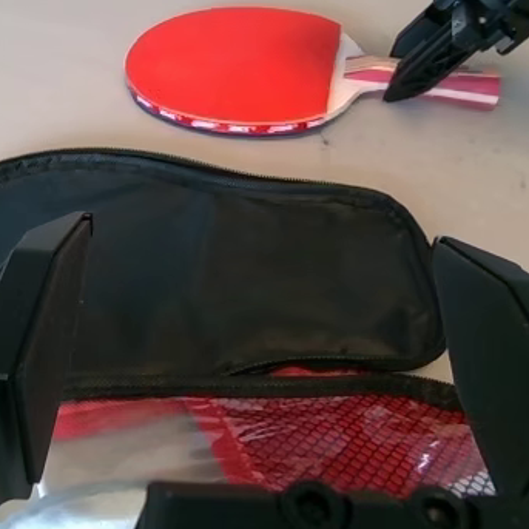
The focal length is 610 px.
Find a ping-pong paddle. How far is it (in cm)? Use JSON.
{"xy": [219, 70], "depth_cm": 42.1}
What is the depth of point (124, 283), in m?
0.30
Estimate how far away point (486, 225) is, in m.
0.33
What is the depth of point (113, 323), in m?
0.28
